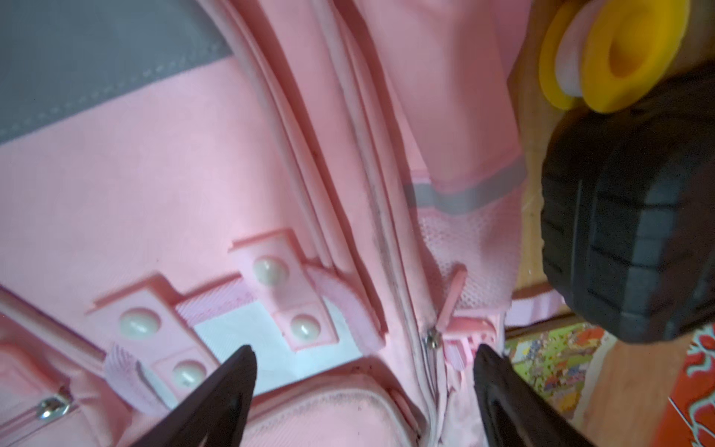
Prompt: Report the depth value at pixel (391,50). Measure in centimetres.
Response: Pixel (391,50) sits about 7.7 centimetres away.

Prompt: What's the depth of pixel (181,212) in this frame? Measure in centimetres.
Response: 8.8 centimetres from the camera.

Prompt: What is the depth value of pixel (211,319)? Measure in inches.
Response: Roughly 4.2 inches.

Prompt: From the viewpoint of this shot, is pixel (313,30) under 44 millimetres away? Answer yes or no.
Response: no

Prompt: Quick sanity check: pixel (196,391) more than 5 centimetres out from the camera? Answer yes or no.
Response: yes

